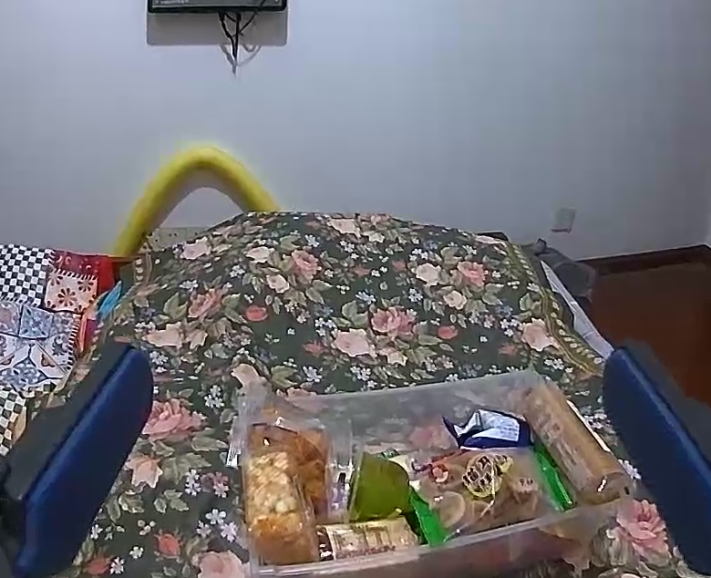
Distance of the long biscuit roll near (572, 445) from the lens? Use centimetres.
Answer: Depth: 35.1 centimetres.
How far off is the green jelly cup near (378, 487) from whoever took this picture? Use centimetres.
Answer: It's roughly 35.7 centimetres from the lens.
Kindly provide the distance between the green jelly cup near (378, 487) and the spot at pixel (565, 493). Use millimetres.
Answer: My estimate is 123 millimetres.
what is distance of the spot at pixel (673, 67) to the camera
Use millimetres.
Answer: About 1754 millimetres from the camera.
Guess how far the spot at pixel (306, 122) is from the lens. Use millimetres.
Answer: It's about 1607 millimetres away.
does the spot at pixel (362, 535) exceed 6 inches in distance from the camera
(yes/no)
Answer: yes
